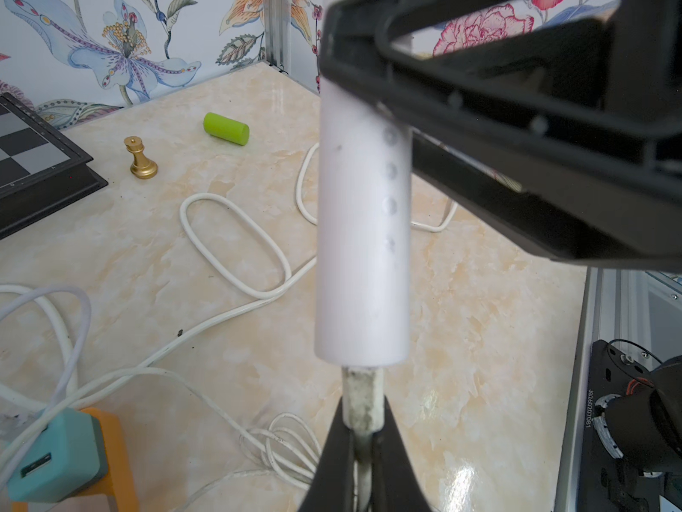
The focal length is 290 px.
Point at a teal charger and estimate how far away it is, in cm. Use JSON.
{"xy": [64, 462], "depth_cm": 16.1}
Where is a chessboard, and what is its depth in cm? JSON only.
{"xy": [24, 173], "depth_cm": 29.7}
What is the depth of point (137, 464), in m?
0.220
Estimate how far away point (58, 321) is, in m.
0.256
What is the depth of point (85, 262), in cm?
29.6
